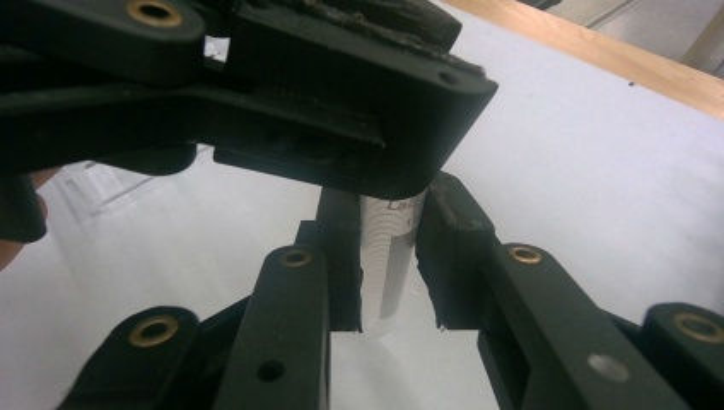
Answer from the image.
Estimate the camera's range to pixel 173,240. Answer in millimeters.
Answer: 199 millimeters
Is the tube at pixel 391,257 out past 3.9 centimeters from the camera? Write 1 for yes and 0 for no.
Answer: 1
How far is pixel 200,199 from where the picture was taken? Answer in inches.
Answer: 8.5 inches
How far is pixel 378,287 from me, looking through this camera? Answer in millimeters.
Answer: 104 millimeters
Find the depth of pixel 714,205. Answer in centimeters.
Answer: 21.3 centimeters
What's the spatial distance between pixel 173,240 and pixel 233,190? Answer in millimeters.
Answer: 43 millimeters
